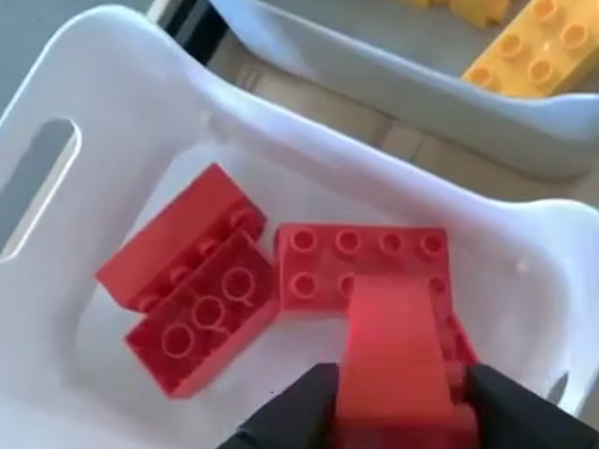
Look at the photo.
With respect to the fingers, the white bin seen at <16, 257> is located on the left.
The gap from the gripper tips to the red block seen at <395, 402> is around 2.3 centimeters.
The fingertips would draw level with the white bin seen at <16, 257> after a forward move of 10.7 centimeters.
